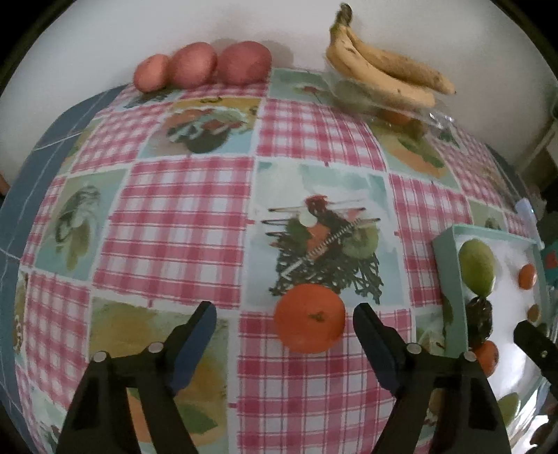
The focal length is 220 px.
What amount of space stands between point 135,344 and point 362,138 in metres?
0.28

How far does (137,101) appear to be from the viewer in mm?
219

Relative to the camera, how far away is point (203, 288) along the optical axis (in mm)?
130

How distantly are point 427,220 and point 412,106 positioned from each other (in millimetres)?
146

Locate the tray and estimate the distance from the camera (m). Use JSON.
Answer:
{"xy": [447, 279], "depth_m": 0.134}

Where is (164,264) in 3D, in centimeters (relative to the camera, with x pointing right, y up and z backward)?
(-8.3, -1.3, -13.3)

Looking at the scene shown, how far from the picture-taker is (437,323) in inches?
5.26

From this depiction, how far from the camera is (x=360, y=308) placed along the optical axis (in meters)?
0.10

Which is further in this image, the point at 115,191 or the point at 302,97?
the point at 302,97

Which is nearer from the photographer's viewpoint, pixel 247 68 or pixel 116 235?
pixel 116 235

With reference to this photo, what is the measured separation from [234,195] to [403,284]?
148 millimetres

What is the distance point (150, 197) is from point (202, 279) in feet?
0.29

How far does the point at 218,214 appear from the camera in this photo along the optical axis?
153mm

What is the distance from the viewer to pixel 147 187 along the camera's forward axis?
0.513 ft

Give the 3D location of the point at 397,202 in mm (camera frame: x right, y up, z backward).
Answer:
(105, 39, -173)

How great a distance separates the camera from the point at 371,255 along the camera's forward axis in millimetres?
152

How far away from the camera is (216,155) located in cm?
17.3

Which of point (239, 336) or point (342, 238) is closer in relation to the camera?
point (239, 336)
